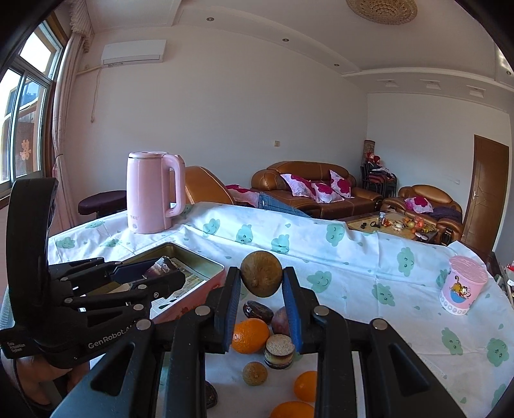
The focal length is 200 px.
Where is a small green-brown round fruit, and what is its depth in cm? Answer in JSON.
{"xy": [261, 269], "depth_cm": 11.2}
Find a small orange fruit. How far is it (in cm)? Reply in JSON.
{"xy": [250, 335], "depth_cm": 18.4}
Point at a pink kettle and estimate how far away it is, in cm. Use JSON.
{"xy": [148, 212], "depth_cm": 46.8}
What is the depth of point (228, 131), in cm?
232.7
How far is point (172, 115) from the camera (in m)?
1.917
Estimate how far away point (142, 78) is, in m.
1.550
